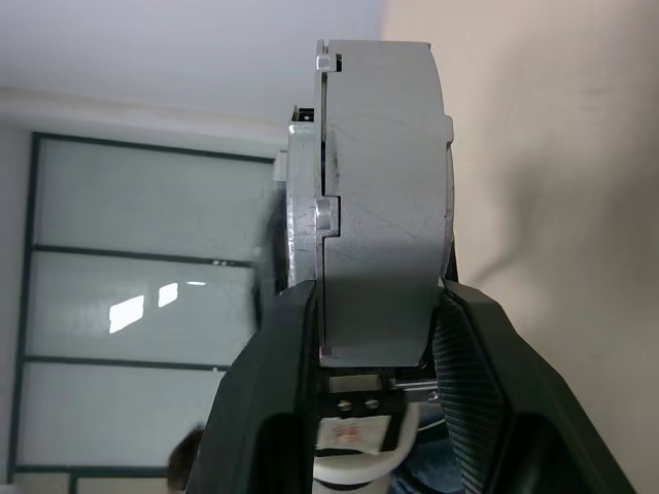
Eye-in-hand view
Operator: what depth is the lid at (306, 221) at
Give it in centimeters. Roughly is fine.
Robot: Looks like 9 cm.
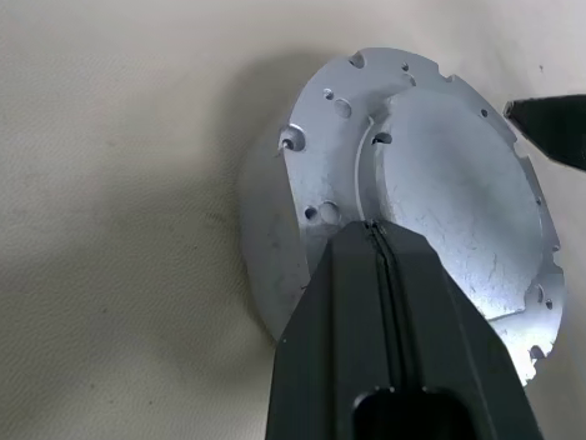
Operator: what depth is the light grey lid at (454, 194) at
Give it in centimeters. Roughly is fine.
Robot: Looks like 12 cm.
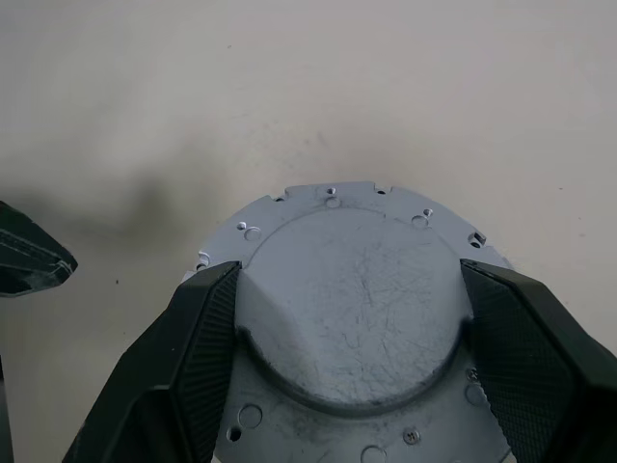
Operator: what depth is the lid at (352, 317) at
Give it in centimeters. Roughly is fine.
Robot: Looks like 9 cm.
